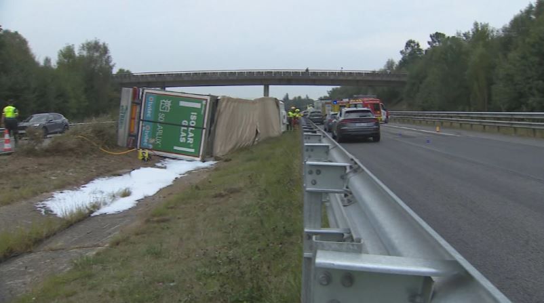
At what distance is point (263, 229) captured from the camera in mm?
6227

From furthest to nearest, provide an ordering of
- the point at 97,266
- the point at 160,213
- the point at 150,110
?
the point at 150,110
the point at 160,213
the point at 97,266

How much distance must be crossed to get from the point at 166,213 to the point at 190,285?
13.1ft

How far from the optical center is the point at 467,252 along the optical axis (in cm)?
515

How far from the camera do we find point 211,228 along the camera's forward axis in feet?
23.0

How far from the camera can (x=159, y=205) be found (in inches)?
366

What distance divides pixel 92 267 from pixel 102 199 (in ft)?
15.3

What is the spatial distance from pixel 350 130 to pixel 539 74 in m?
26.6

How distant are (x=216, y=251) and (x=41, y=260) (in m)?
2.53

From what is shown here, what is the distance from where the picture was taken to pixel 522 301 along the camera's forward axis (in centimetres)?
386

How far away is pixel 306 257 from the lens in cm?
235

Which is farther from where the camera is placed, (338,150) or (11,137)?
(11,137)

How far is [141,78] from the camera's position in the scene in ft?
222

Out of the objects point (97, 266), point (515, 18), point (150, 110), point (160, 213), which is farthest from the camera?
point (515, 18)

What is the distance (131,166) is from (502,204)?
11006 millimetres

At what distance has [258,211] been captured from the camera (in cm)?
729

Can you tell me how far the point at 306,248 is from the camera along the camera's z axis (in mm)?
2641

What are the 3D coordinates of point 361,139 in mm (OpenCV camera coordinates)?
(4680, -605, 23359)

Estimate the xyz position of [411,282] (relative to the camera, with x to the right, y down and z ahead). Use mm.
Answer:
(502, 471, 1603)

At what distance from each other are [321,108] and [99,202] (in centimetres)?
5533

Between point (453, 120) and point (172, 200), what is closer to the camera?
point (172, 200)

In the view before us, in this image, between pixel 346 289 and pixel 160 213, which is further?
pixel 160 213

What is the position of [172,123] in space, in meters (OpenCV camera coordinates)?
(-3.76, -1.05, 16.84)
